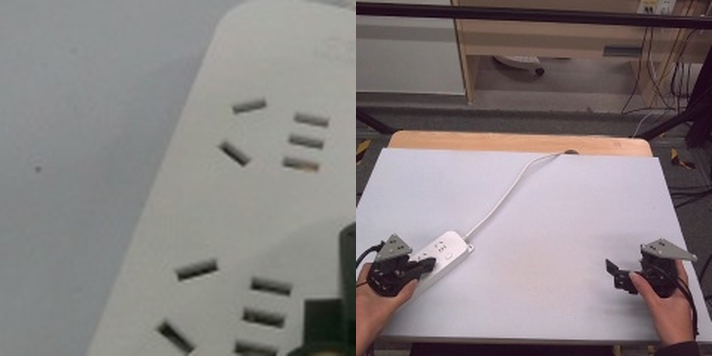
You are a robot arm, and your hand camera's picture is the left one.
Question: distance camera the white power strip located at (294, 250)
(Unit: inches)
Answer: 4.5 in

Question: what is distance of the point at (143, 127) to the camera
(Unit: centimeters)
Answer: 17.5 cm

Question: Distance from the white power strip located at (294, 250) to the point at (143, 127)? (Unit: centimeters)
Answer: 7.5 cm

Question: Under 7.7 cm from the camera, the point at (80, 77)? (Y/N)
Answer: N

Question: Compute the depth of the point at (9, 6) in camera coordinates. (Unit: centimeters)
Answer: 21.0 cm

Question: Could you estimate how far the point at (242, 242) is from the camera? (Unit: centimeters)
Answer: 11.5 cm

